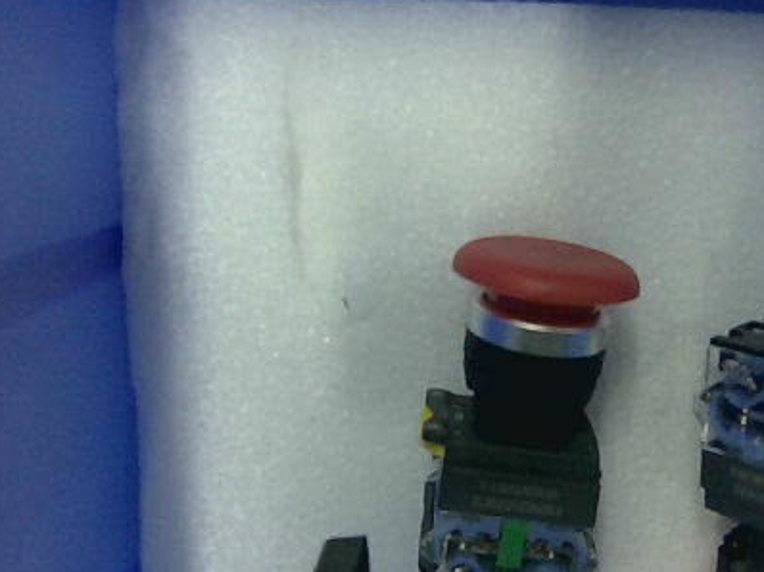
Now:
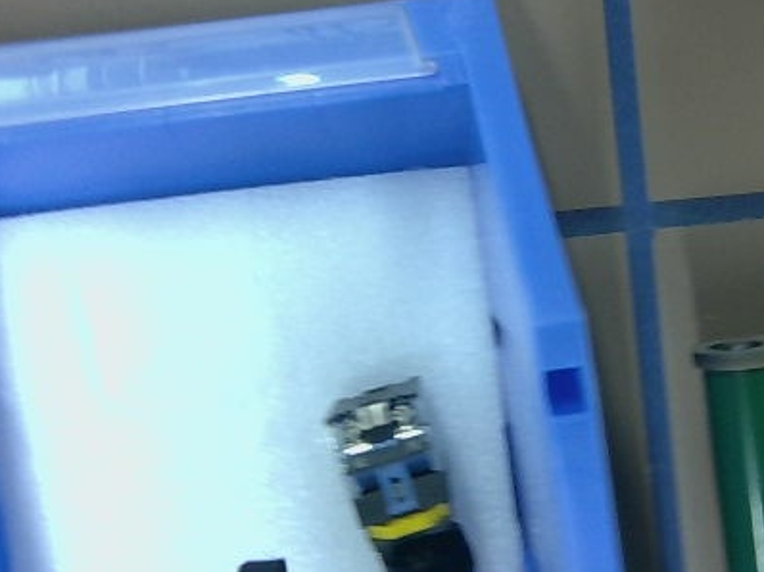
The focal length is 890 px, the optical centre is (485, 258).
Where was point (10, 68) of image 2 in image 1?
out of view
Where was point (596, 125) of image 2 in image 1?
out of view
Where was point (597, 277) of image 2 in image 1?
out of view
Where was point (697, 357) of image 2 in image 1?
out of view
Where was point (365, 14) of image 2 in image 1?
out of view
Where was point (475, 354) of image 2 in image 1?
out of view
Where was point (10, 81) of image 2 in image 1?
out of view
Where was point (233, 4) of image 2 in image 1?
out of view
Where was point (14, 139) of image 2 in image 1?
out of view
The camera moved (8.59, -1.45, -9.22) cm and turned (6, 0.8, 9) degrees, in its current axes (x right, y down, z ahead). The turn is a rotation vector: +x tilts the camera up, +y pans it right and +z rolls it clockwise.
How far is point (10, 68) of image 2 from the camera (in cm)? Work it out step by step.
In image 1: out of view, so can't triangulate
Estimated depth ~ 26.0 cm
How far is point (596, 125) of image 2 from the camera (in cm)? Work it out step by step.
In image 1: out of view, so can't triangulate
Estimated depth ~ 32.7 cm
